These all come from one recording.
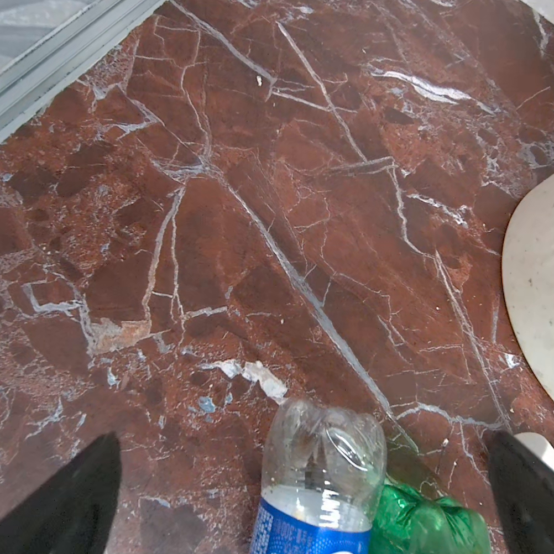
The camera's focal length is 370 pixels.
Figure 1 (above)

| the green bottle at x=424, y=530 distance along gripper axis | 0.04m. |
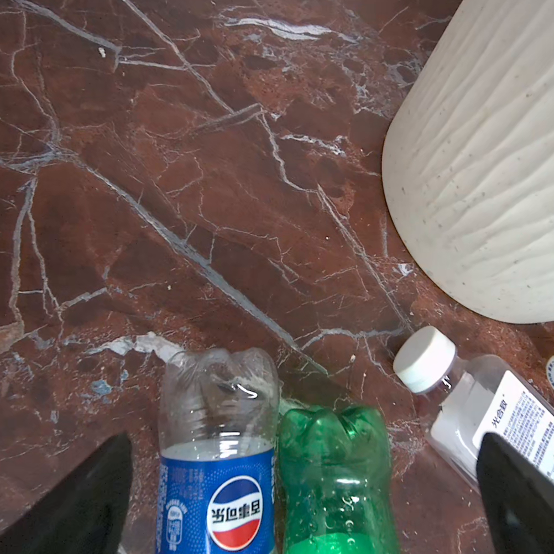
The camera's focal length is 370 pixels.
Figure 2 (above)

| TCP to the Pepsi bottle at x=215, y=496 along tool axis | 0.04m. |
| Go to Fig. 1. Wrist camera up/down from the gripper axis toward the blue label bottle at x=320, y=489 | Down. |
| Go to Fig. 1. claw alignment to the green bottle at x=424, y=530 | 0.06m to the right and 0.11m down. |
